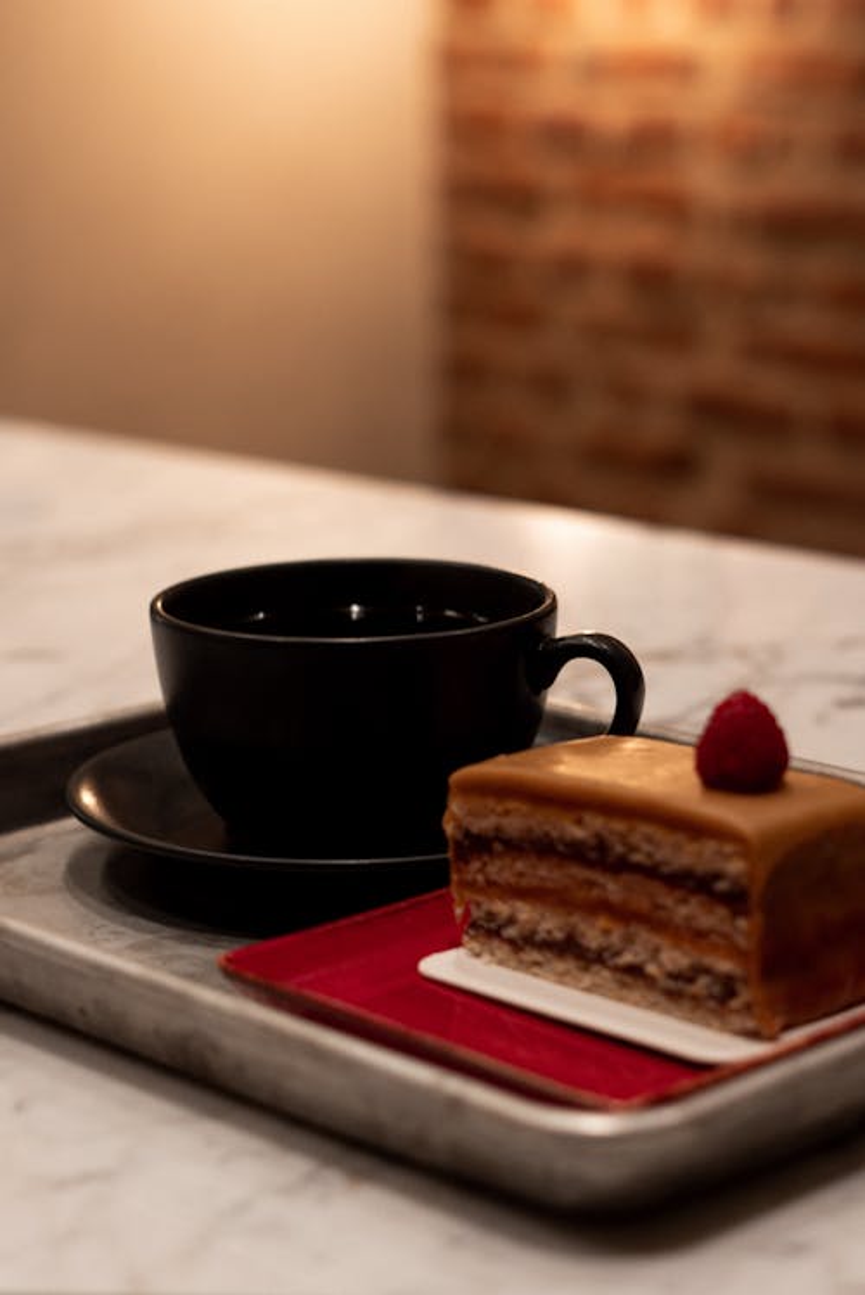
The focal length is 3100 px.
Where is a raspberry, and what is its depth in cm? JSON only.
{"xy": [743, 747], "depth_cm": 69.0}
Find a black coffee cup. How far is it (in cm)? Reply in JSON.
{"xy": [358, 694], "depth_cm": 76.2}
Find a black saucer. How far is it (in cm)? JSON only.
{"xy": [191, 827], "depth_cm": 81.1}
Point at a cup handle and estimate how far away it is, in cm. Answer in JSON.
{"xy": [604, 657], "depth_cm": 78.0}
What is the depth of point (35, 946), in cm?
71.5
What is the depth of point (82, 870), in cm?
79.7
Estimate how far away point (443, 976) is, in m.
0.710
